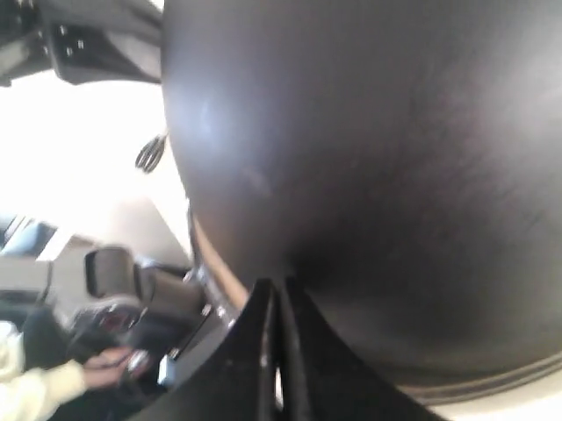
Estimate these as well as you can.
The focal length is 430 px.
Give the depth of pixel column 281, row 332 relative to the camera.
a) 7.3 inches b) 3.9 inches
b)
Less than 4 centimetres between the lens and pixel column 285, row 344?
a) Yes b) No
b)
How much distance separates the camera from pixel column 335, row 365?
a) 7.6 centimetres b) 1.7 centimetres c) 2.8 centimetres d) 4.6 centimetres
a)
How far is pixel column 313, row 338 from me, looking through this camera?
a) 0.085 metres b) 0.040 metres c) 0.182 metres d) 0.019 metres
a)
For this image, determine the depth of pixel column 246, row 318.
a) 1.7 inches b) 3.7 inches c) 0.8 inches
b)
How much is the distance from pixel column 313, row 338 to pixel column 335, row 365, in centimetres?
1.0 centimetres
